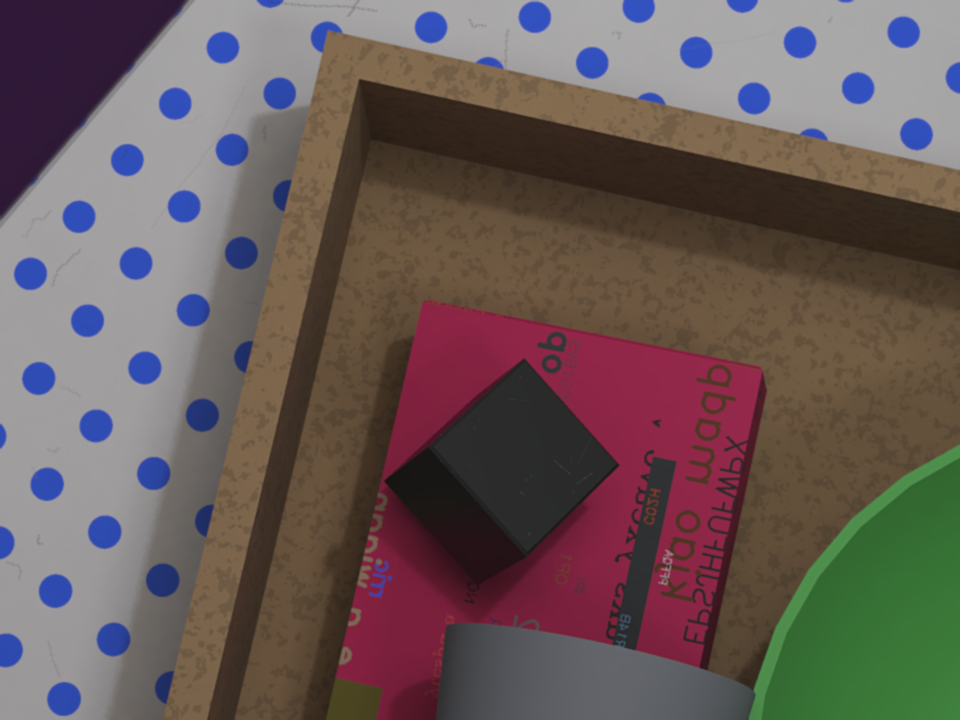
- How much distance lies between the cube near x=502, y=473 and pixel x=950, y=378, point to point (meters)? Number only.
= 0.158
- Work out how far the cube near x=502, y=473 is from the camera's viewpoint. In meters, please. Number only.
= 0.576
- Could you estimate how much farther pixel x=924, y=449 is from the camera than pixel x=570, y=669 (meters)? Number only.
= 0.129
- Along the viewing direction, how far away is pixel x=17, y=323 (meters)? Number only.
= 0.673
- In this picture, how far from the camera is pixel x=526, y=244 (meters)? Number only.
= 0.673
